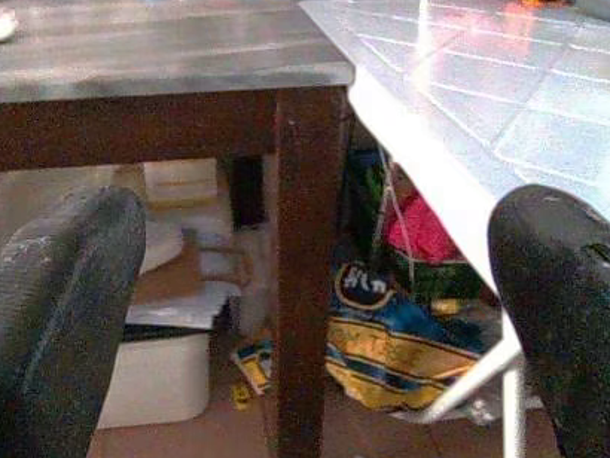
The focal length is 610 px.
**depth of point x=320, y=194
Measure in inches.**
The depth is 24.1 in.

**Pick the nearer of point x=26, y=252 and point x=456, y=186.**
Point x=26, y=252 sits closer.

**Depth check: which is nearer the camera, point x=23, y=249 or point x=572, y=150?**
I'd say point x=23, y=249.

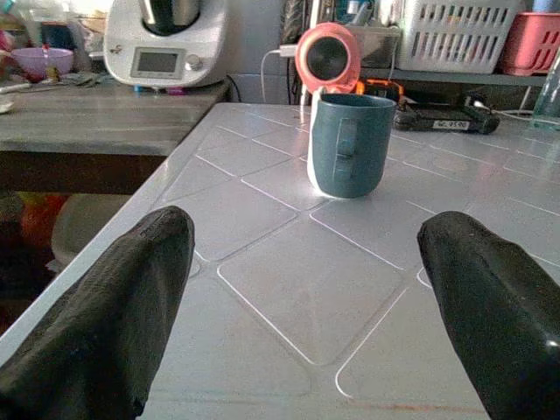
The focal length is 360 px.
**depth of point x=287, y=378
Measure in inches.**
The depth is 6.6 in.

**Pick the nearer of point x=311, y=143 and point x=485, y=184.**
Point x=311, y=143 sits closer.

**Depth check: which is nearer the camera, point x=102, y=146 or point x=458, y=287?**
I'd say point x=458, y=287.

